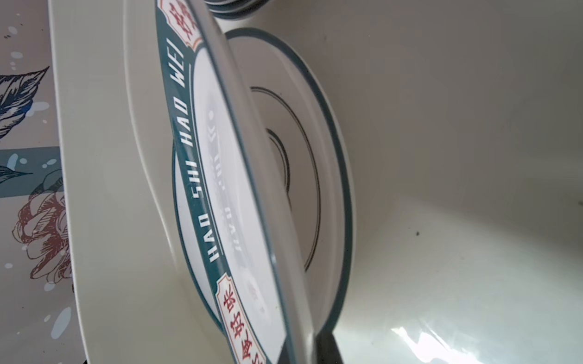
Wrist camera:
the spot at [211, 128] compared to the spot at [28, 292], nearer: spot at [211, 128]
farther object (the spot at [113, 338] | the spot at [57, 185]): spot at [57, 185]
the spot at [578, 291] camera depth (centimeters): 9
the spot at [40, 353] depth (from camera) (centimeters): 71
the spot at [484, 212] distance to camera (centimeters): 11
the spot at [578, 291] ↔ the spot at [28, 292] distance (centimeters): 87
